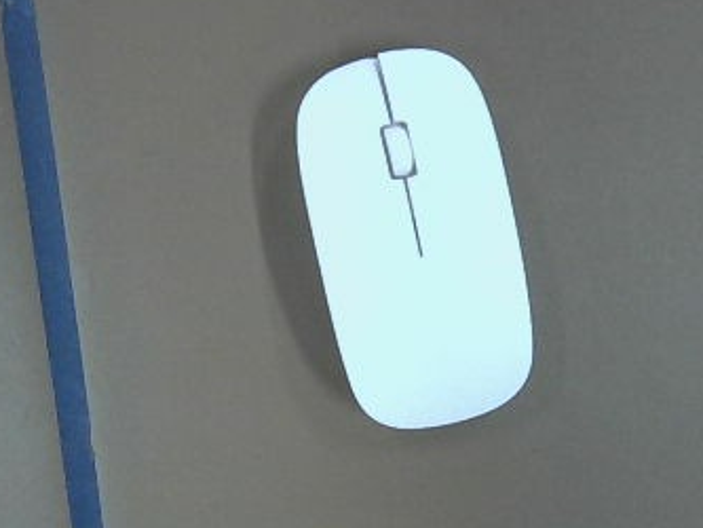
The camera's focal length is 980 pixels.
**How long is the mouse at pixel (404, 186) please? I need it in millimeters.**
about 113 mm

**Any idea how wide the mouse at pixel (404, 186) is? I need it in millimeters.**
about 58 mm

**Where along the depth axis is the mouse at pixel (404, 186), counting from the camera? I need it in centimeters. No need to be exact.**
about 28 cm

